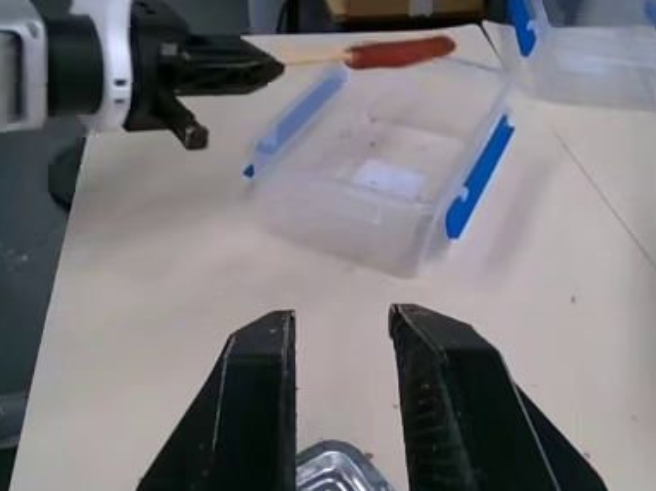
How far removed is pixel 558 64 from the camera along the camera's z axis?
24.56 inches

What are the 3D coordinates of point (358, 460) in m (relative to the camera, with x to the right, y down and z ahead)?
(0.015, 0.105, 0.327)

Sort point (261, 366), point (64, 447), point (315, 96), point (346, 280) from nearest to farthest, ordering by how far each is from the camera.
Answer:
1. point (261, 366)
2. point (64, 447)
3. point (346, 280)
4. point (315, 96)

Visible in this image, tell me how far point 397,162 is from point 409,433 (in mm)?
486

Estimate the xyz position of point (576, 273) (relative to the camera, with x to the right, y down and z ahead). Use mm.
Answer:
(167, 19, 459)

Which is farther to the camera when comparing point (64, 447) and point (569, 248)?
point (569, 248)

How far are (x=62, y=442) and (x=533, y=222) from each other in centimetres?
35.0

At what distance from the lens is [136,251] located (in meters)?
0.458

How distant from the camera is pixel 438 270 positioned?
45.6 centimetres

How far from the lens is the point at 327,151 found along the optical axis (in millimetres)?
569

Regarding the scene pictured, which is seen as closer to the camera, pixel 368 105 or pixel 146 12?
pixel 146 12

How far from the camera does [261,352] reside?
0.262 feet

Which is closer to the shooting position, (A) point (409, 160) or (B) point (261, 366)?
(B) point (261, 366)

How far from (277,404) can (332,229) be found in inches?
15.13

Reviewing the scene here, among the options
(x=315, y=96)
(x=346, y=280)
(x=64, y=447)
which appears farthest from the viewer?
(x=315, y=96)

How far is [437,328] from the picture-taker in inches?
3.35

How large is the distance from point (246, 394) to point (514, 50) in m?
0.686

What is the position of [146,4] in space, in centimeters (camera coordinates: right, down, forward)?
(-9.8, -13.0, 36.7)

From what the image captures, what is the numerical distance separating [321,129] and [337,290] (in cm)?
17.9

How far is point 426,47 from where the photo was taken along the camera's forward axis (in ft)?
2.044

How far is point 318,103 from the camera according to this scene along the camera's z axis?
0.550m

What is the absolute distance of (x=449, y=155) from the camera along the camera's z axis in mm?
569

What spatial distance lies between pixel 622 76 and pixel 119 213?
0.454m
